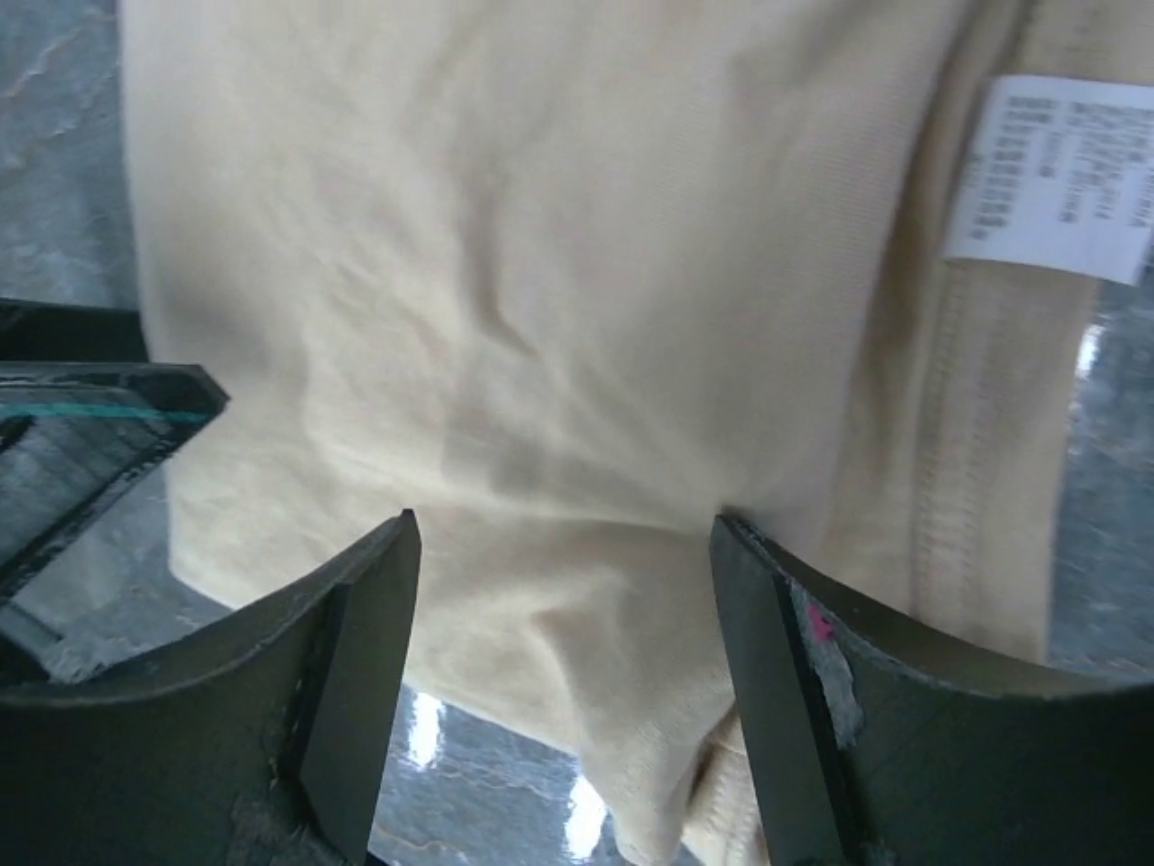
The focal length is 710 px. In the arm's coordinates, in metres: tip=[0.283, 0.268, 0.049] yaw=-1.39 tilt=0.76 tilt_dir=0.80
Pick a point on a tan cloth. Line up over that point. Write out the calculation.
Tan cloth: pixel (541, 325)
Where the gripper would land: (588, 515)
Error right in the picture ≈ -0.010 m
Error up in the picture ≈ 0.041 m
Picture right, in the arm's axes = (cos(yaw), sin(yaw)) = (cos(-1.39), sin(-1.39)) = (0.180, -0.984)
Picture up, in the arm's axes = (-sin(yaw), cos(yaw)) = (0.984, 0.180)
Move = error right × picture right + error up × picture up = -0.010 × (0.180, -0.984) + 0.041 × (0.984, 0.180) = (0.039, 0.017) m
Goal = tip + move = (0.283, 0.268) + (0.039, 0.017) = (0.322, 0.285) m
Distance to move = √(0.039² + 0.017²) = 0.043 m
Already lined up (within 0.02 m)? 0.043 ≥ 0.02, so no
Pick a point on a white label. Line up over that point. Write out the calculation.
White label: pixel (1057, 179)
Where the gripper would land: (588, 515)
Error right in the picture ≈ 0.080 m
Error up in the picture ≈ 0.069 m
Picture right, in the arm's axes = (cos(yaw), sin(yaw)) = (cos(-1.39), sin(-1.39)) = (0.180, -0.984)
Picture up, in the arm's axes = (-sin(yaw), cos(yaw)) = (0.984, 0.180)
Move = error right × picture right + error up × picture up = 0.080 × (0.180, -0.984) + 0.069 × (0.984, 0.180) = (0.082, -0.066) m
Goal = tip + move = (0.283, 0.268) + (0.082, -0.066) = (0.365, 0.202) m
Distance to move = √(0.082² + (-0.066)²) = 0.105 m
Already lined up (within 0.02 m)? 0.105 ≥ 0.02, so no
